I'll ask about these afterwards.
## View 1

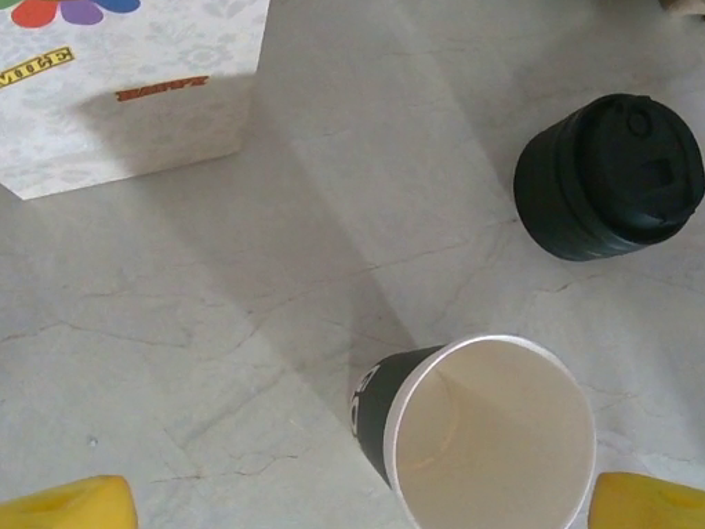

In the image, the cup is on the right.
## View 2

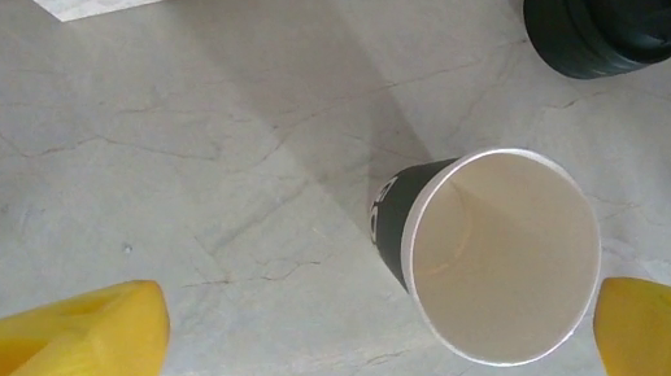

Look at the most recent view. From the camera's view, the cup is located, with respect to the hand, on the right.
